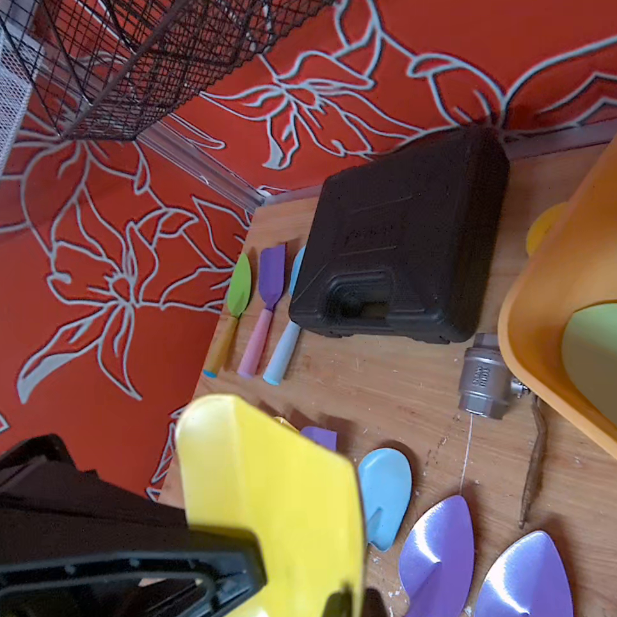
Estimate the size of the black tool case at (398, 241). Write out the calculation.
True size ≈ 19.5 cm
Edges: (380, 335), (420, 138)
Size in the image = sqrt((420 - 380)^2 + (335 - 138)^2) = 201 px
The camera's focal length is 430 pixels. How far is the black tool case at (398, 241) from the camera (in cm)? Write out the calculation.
Distance = focal length * true size / size in the image = 430 * 19.5 / 201 = 41.7 cm
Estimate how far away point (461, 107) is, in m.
0.454
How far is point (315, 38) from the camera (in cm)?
43.7
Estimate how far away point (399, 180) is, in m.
0.453
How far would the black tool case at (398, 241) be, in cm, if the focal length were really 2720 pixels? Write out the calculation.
Distance = focal length * true size / size in the image = 2720 * 19.5 / 201 = 263.9 cm
